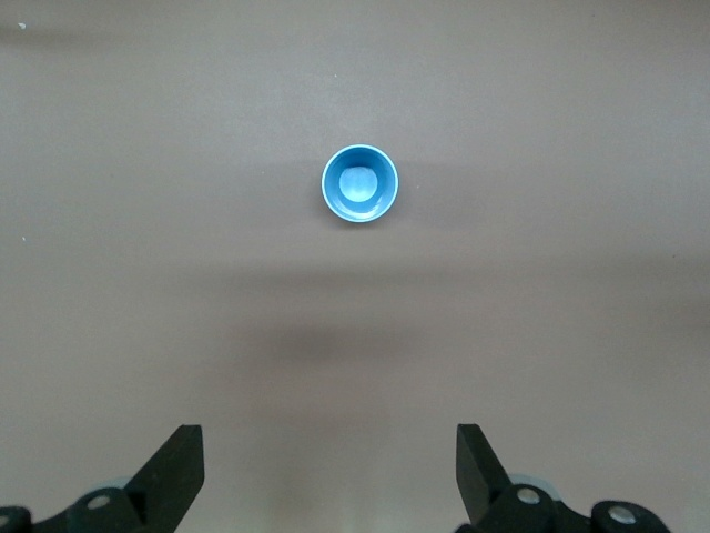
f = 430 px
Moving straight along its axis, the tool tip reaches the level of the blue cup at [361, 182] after 15.1 in.
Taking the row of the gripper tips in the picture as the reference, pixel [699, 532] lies below it.
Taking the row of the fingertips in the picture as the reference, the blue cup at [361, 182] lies above it.
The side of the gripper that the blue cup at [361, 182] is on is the right.
